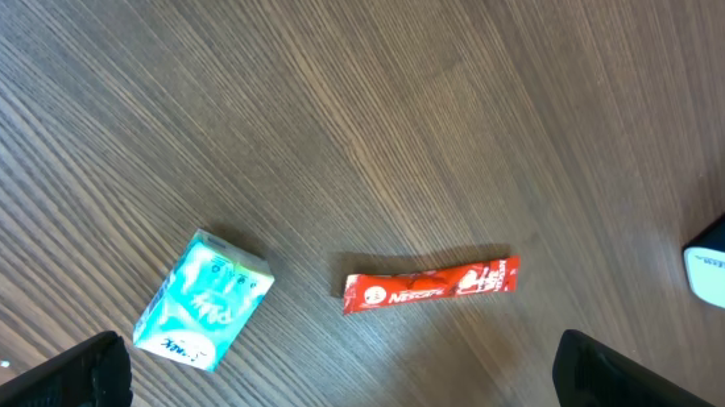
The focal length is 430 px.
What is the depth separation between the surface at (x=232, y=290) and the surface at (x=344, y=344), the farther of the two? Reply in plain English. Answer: By about 79 mm.
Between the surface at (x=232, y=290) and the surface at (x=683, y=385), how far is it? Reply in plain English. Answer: Around 587 mm.
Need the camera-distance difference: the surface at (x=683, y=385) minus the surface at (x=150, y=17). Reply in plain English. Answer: Around 333 mm, I think.
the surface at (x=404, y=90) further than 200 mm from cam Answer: yes
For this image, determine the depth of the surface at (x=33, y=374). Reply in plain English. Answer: 69 mm or so.
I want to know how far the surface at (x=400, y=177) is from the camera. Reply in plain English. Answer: I'd estimate 297 mm.
